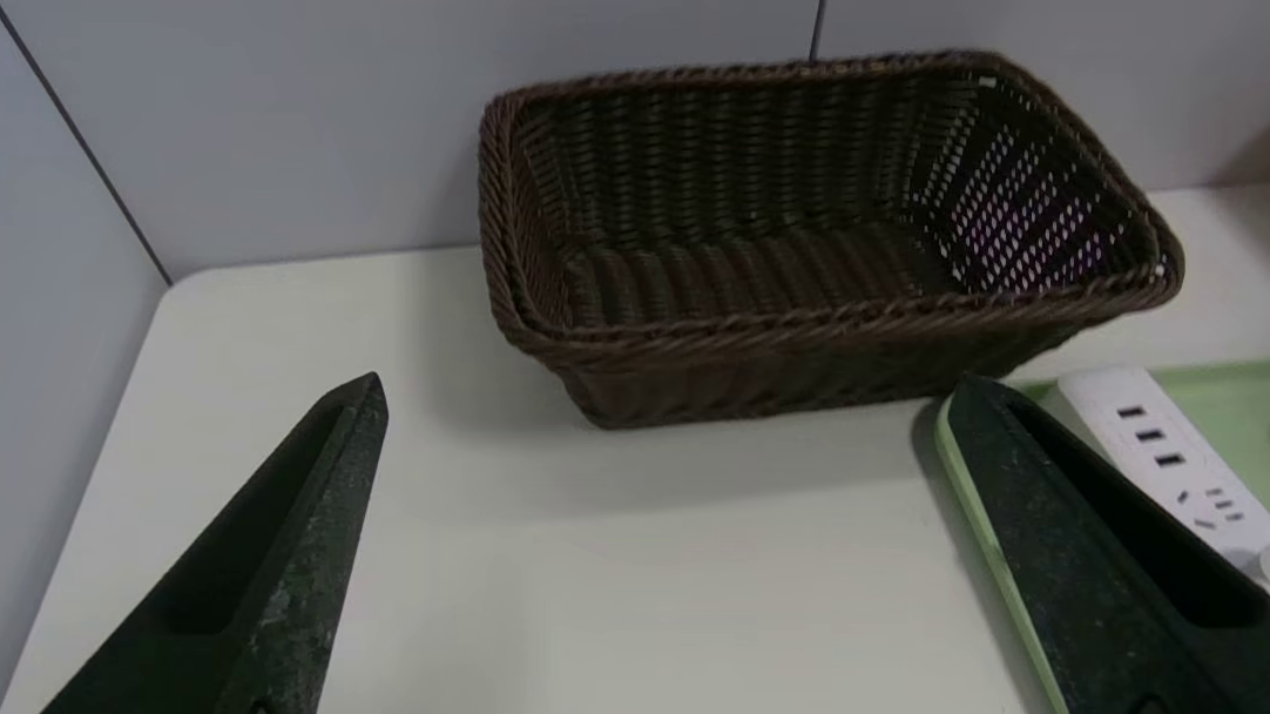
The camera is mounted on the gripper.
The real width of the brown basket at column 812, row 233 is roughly 18.9 centimetres.
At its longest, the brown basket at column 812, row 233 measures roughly 29.7 centimetres.
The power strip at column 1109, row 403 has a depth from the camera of 35.2 centimetres.
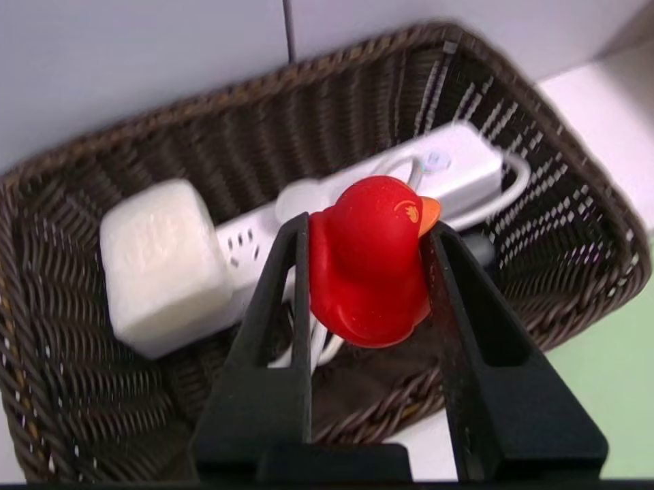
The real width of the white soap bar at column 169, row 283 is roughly 6.1 centimetres.
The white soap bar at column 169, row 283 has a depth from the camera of 22.0 centimetres.
